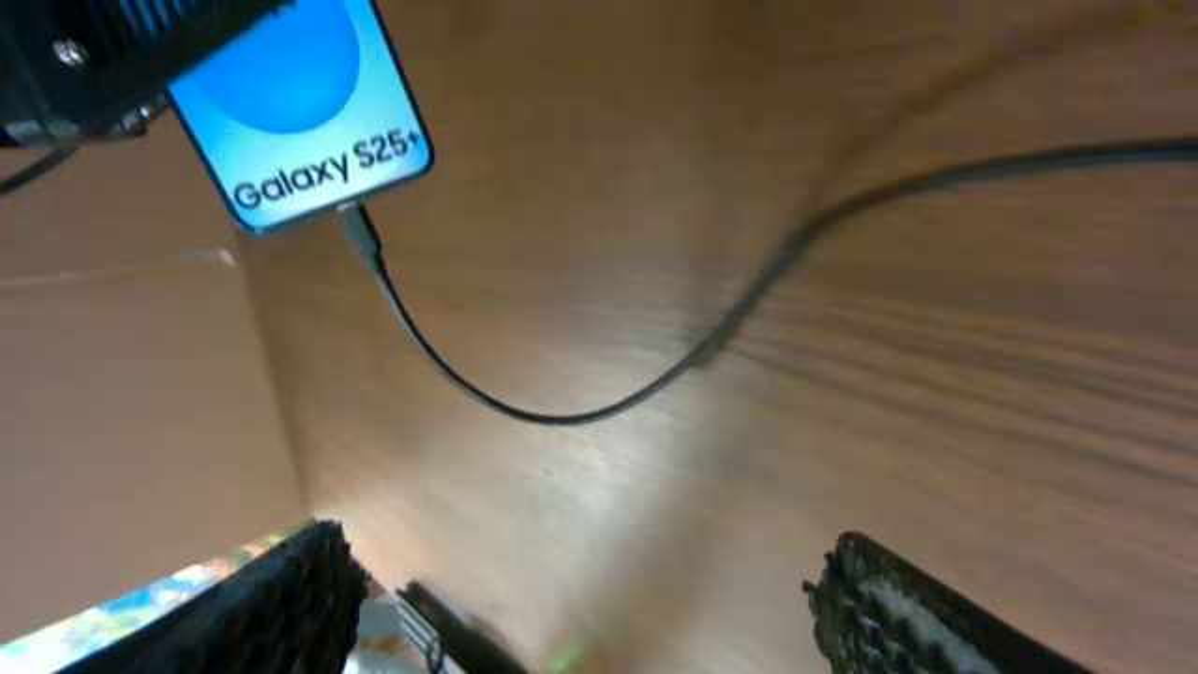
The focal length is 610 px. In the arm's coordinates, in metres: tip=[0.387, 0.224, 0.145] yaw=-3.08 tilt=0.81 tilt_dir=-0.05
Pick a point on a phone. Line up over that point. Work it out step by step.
Phone: pixel (296, 113)
Going straight down, the gripper lands at: (934, 335)
Error right in the image ≈ -0.168 m
Error up in the image ≈ 0.065 m
Image right, in the arm's axes = (cos(yaw), sin(yaw)) = (cos(-3.08), sin(-3.08)) = (-0.998, -0.062)
Image up, in the arm's axes = (-sin(yaw), cos(yaw)) = (0.062, -0.998)
Move = error right × image right + error up × image up = -0.168 × (-0.998, -0.062) + 0.065 × (0.062, -0.998) = (0.172, -0.054) m
Goal = tip + move = (0.387, 0.224) + (0.172, -0.054) = (0.559, 0.170) m
Length of the move = √(0.172² + (-0.054)²) = 0.180 m
Lined up already (within 0.02 m)? 0.180 ≥ 0.02, so no
